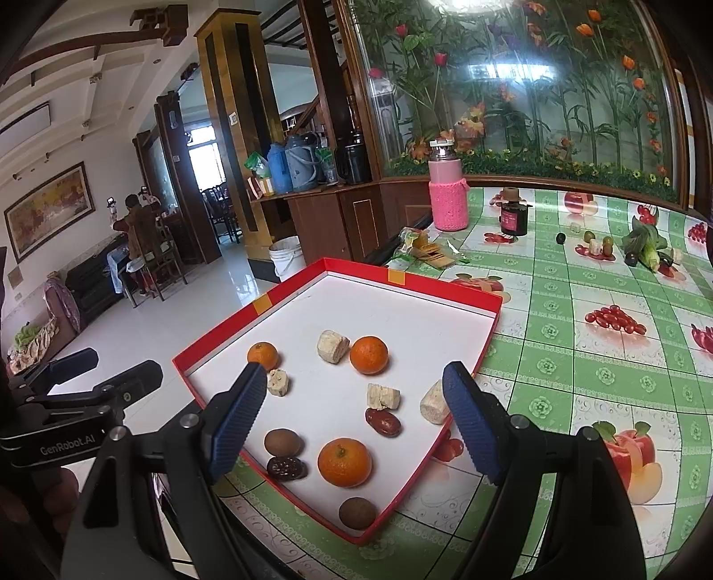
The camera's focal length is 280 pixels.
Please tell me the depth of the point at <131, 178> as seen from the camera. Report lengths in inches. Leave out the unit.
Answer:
125.8
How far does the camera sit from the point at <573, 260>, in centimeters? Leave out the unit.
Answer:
33.7
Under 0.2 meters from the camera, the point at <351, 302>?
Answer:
No.
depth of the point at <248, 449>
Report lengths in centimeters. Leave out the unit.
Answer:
18.2
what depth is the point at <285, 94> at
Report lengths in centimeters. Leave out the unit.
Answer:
356.4
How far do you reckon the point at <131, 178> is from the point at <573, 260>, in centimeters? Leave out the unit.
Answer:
537.2
